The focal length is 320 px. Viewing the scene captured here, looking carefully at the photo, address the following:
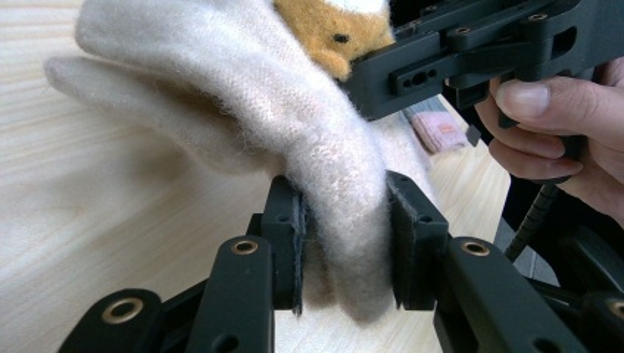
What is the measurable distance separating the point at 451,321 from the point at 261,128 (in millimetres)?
63

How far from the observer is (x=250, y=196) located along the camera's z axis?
21.6 centimetres

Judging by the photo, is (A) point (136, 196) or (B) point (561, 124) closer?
(B) point (561, 124)

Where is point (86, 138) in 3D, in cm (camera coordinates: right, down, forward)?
(-12.7, -2.1, 17.8)

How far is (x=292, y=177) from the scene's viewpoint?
0.292 feet

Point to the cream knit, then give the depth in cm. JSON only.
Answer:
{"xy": [243, 81], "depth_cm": 8.2}

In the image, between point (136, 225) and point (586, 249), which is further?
point (586, 249)

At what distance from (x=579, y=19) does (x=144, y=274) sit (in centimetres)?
20.5

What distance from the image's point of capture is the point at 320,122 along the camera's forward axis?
8.7cm

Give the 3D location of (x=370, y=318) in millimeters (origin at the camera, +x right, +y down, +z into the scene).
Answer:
(17, 41, 93)

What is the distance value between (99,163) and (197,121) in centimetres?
11.9

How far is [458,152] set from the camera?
0.406m

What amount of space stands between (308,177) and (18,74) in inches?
7.68

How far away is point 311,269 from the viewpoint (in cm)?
9.1

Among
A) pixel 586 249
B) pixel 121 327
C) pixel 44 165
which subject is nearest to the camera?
pixel 121 327

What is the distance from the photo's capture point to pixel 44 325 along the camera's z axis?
0.435 ft

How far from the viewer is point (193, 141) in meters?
0.093

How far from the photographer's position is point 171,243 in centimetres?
17.5
